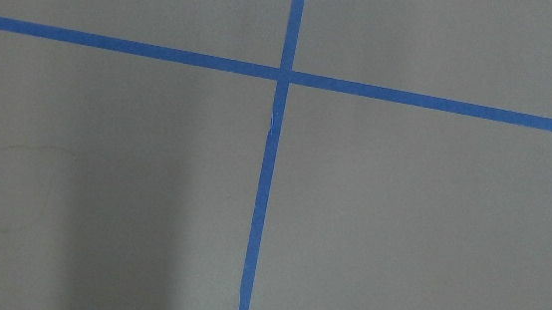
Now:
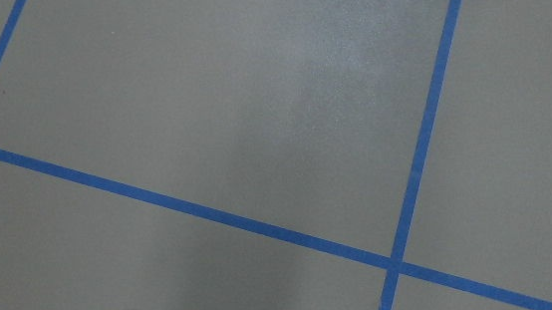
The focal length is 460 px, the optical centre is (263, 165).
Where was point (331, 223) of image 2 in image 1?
[217, 38]
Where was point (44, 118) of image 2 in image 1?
out of view
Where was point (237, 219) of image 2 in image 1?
[119, 43]
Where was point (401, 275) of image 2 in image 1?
[291, 84]
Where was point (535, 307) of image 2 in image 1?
[419, 103]
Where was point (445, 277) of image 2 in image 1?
[334, 82]
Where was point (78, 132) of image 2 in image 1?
out of view
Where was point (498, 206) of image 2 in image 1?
[385, 7]
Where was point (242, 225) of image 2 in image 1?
[125, 48]
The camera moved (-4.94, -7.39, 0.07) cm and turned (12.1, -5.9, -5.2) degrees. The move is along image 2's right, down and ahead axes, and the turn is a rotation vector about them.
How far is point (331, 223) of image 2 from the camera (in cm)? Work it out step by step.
Same point in image 1: (217, 38)
Lens distortion: small
Corrected for the turn = (217, 38) rotated by (-12.1, 5.9, 5.2) degrees = (272, 137)
Disparity in y = 137 - 223 = -86 px
Pixels from centre = 137 - 165 = -28 px
Depth = (focal length * move down - pixels from centre * move ahead) / disparity = (460 * (-7.39) - (-28) * 0.07) / (-86) = (-3399.4 - (-1.96)) / (-86) = -3397.44 / (-86) = 39.5 cm
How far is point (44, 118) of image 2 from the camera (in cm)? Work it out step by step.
Same point in image 1: out of view, so can't triangulate
Depth: about 42.3 cm
